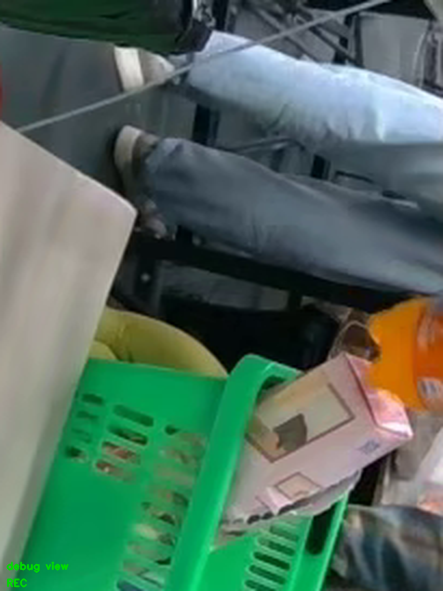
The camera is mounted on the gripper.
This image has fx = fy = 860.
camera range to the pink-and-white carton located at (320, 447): 0.51 metres
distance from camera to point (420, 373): 0.47 metres
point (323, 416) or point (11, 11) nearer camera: Point (11, 11)
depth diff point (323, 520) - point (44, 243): 0.24 metres
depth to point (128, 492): 0.55 metres
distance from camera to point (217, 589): 0.75 metres
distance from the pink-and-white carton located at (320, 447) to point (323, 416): 0.02 metres
